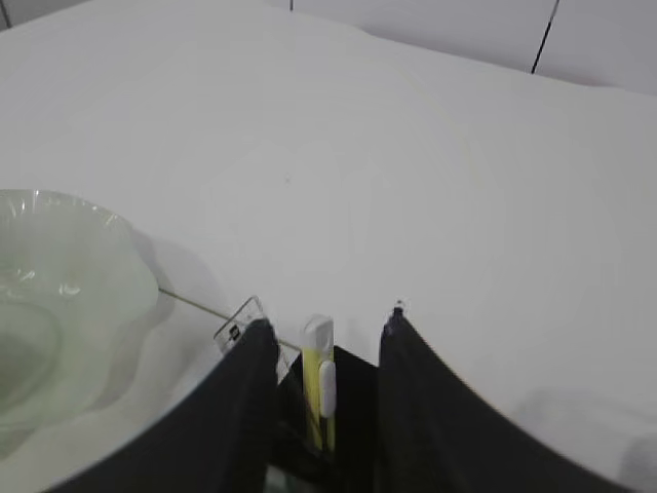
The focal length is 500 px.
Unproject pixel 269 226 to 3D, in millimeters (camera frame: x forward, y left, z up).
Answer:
(439, 53, 0)

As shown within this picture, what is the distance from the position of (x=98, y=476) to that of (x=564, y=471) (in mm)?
57

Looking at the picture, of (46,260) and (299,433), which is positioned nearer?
(299,433)

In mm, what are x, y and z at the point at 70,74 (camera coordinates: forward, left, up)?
(623, 319, 187)

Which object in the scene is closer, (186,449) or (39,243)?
(186,449)

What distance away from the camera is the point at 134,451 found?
0.222ft

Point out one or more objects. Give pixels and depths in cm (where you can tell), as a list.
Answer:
- clear ruler (240, 319)
- yellow-white knife (318, 383): 22.3 cm

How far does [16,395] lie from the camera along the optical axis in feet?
0.996

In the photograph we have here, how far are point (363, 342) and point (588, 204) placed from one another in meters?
0.284

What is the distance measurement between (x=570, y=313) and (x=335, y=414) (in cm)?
23.9

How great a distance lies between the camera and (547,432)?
31.3cm

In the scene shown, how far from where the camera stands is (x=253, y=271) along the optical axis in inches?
15.65

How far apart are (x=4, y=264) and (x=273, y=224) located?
0.659ft

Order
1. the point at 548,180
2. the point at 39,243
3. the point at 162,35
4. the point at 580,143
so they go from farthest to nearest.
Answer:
the point at 162,35 > the point at 580,143 > the point at 548,180 > the point at 39,243

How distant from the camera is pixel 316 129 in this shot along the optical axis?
565mm

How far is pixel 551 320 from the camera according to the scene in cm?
37.9

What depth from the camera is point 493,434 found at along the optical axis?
0.072 m

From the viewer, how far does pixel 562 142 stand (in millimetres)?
577
